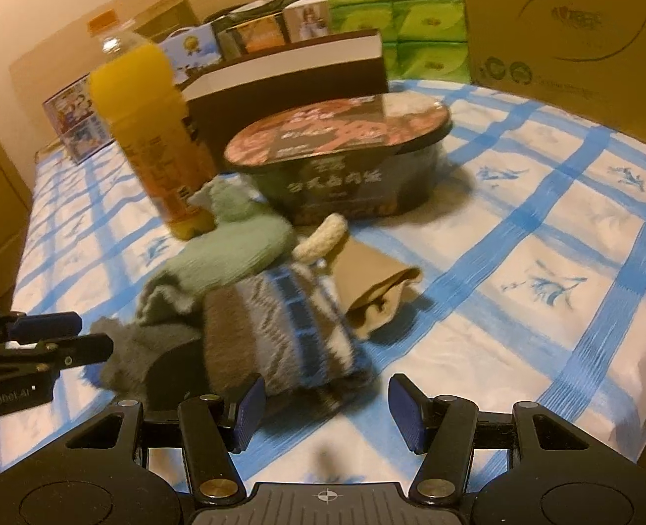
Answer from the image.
Do you think the patterned knit sock located at column 285, row 332 or the surface at column 597, row 130 is closer to the camera?
A. the patterned knit sock located at column 285, row 332 B. the surface at column 597, row 130
Answer:
A
Judging from the image, how far is the blue checked sheet located at column 550, row 257 from the patterned knit sock located at column 285, row 332?
A. 22 cm B. 3 cm C. 11 cm D. 5 cm
Answer:
A
how much further back is the blue checked sheet located at column 550, row 257 compared to the surface at column 74, row 458
A. 20 cm B. 29 cm
Answer:
A
What's the camera's distance to the tan sock located at column 377, row 287?
A. 101 cm B. 206 cm C. 24 cm D. 49 cm
Answer:
C
What distance separates the surface at column 452, row 483 from the camera?
A. 6 cm B. 3 cm C. 2 cm D. 10 cm
Answer:
A
Which is closer: the surface at column 37, row 352, the surface at column 355, row 243?
A. the surface at column 355, row 243 B. the surface at column 37, row 352
Answer:
B
Estimate the camera's range to the surface at column 504, row 248.
A. 18 cm B. 28 cm C. 12 cm D. 43 cm
Answer:
B
